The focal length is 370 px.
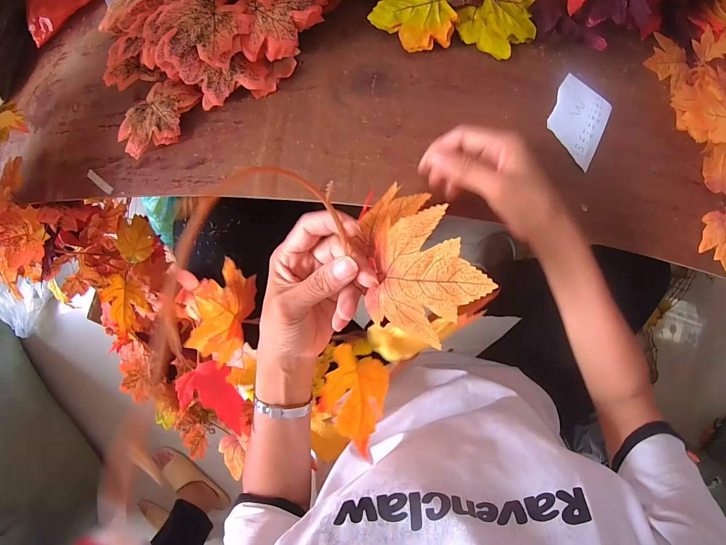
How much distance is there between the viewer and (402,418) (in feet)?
1.167

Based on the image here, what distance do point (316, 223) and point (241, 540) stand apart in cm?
27.2

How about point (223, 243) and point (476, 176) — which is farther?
point (223, 243)

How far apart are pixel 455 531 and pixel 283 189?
32.0 centimetres

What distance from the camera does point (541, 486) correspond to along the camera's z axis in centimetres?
20.4

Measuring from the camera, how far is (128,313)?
48.0 cm

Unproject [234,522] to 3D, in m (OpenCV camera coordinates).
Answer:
(-0.136, 0.239, 0.281)

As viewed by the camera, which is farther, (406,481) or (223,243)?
(223,243)

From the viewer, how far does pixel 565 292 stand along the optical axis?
28.8cm

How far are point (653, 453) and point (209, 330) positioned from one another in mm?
401

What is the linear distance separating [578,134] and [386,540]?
0.415m

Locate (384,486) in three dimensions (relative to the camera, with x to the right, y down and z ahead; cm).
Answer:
(1.2, 15.2, 22.8)

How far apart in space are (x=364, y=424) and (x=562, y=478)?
161mm

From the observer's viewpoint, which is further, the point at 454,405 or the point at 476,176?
the point at 454,405

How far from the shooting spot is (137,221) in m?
0.515

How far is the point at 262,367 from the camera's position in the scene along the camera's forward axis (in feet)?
0.941

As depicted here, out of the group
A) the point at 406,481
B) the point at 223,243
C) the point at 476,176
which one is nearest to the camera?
the point at 406,481

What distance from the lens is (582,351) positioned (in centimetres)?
30.5

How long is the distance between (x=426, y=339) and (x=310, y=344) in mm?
99

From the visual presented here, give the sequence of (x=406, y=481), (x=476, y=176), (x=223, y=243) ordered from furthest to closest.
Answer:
1. (x=223, y=243)
2. (x=476, y=176)
3. (x=406, y=481)

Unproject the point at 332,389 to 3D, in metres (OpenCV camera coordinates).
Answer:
(-0.023, 0.084, 0.255)

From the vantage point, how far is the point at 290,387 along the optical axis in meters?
0.290

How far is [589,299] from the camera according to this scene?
10.57 inches
